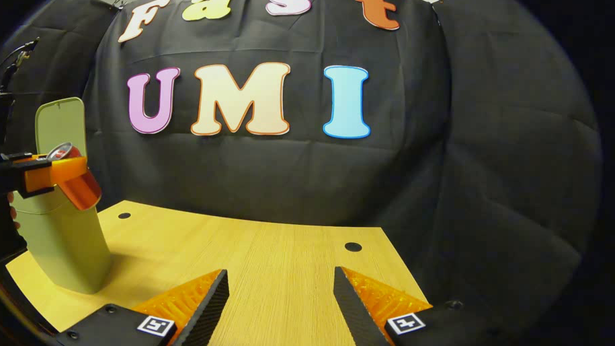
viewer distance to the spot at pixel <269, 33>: 65 centimeters
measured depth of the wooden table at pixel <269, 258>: 53 centimeters
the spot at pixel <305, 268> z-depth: 51 centimeters
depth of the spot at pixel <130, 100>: 66 centimeters
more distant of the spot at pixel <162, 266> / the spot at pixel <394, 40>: the spot at pixel <394, 40>
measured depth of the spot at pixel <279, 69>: 68 centimeters
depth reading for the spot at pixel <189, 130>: 71 centimeters
